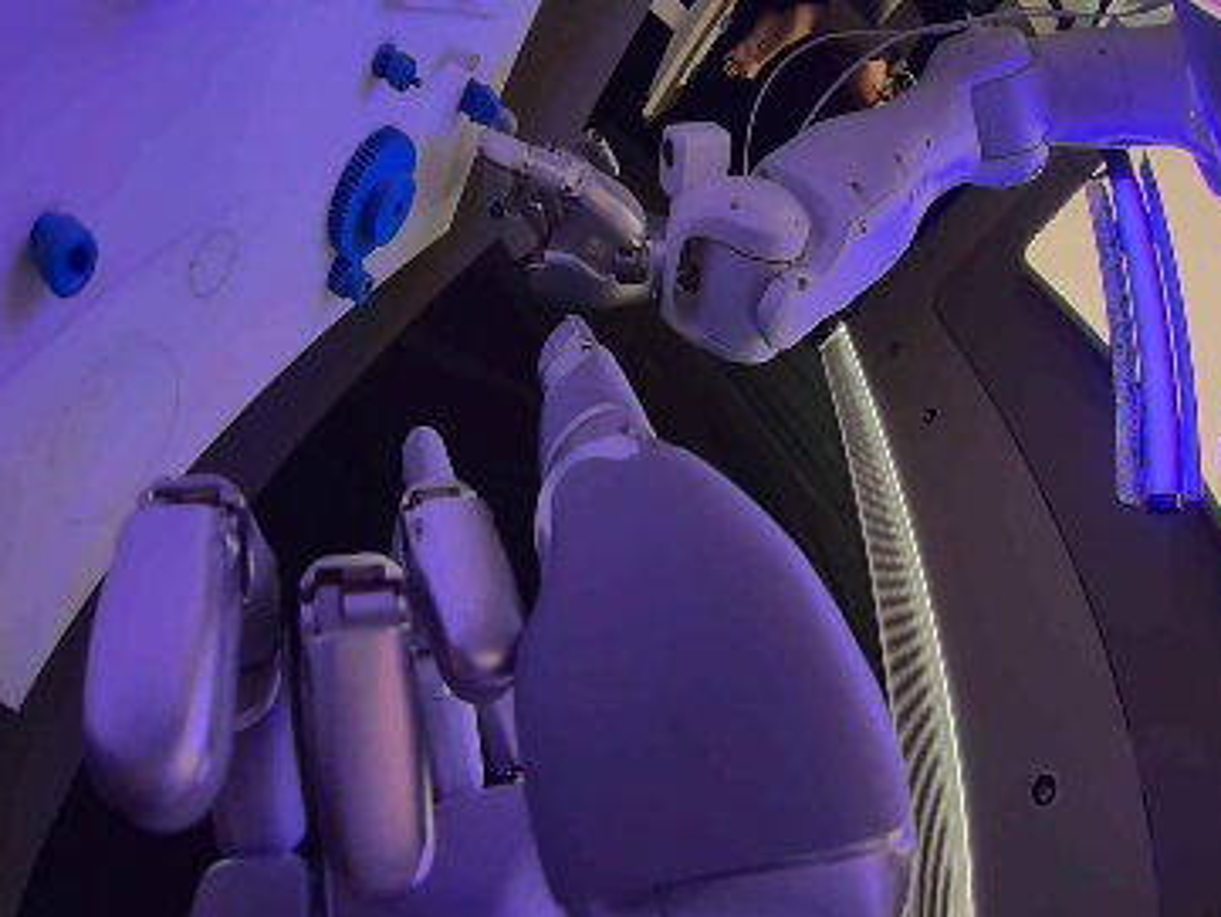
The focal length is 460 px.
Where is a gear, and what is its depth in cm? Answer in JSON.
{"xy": [373, 197], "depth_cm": 19.7}
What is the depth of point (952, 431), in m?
1.524
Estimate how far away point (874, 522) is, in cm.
166.7
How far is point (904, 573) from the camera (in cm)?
142.8
